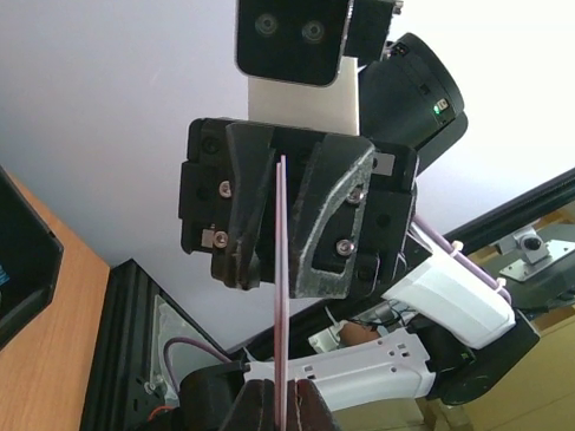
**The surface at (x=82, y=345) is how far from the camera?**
504 millimeters

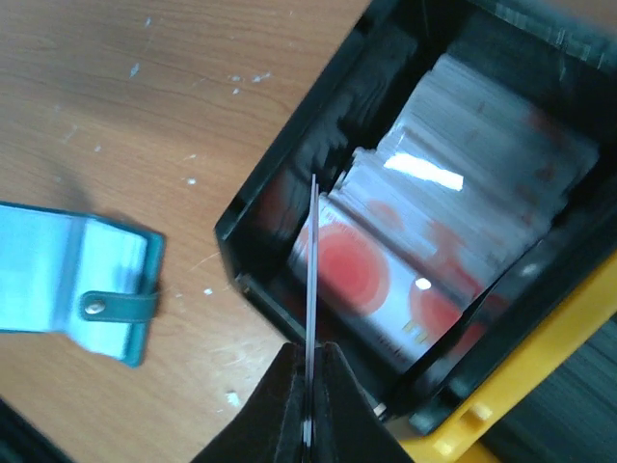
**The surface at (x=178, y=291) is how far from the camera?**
275 millimeters

